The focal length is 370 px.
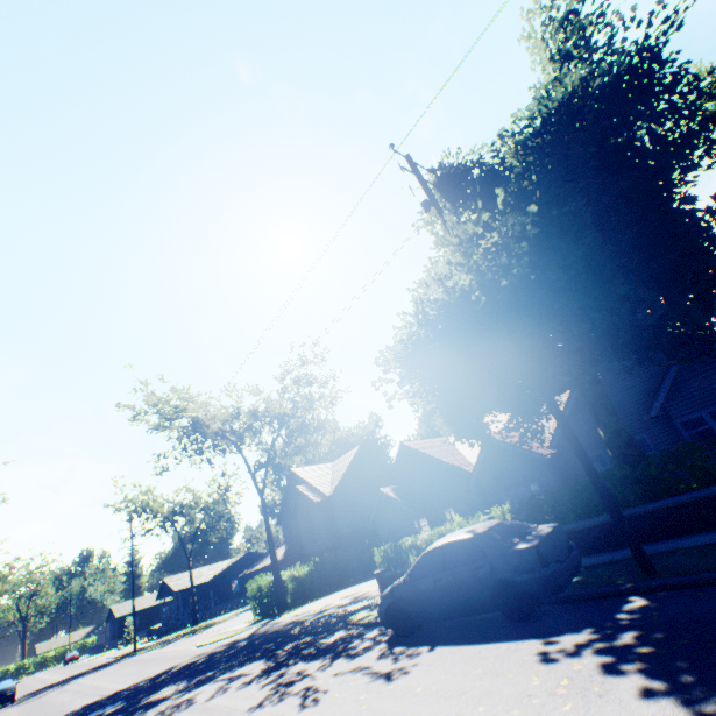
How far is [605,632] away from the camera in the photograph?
5.27 m

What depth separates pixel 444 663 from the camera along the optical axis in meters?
6.21

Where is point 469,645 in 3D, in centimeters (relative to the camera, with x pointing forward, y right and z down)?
(661, 196, 506)

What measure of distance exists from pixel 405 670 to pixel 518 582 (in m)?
2.53

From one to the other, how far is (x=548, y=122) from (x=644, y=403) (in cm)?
1361

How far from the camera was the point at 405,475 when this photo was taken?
2802cm

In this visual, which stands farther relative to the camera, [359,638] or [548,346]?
[548,346]

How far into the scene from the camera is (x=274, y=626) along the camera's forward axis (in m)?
17.6

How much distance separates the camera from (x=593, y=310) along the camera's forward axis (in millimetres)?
9676

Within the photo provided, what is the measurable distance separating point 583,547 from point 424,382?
6298 millimetres

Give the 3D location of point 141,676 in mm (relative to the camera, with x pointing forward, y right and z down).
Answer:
(16898, -9772, 14389)

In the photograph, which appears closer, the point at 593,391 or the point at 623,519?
the point at 623,519

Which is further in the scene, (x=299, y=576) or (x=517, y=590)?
(x=299, y=576)

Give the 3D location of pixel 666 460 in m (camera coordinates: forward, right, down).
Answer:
(9.66, 7.93, 2.64)

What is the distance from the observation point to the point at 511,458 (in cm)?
2078

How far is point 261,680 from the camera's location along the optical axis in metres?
9.15

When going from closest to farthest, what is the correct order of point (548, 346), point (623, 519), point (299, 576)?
point (623, 519), point (548, 346), point (299, 576)

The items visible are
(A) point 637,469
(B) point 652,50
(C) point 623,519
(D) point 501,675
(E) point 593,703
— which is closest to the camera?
(E) point 593,703

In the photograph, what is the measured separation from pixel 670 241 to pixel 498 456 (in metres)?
16.0

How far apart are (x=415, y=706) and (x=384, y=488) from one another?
23279mm

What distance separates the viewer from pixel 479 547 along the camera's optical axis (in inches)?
304

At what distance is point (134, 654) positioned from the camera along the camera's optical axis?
3206cm

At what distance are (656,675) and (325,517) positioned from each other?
3255 cm
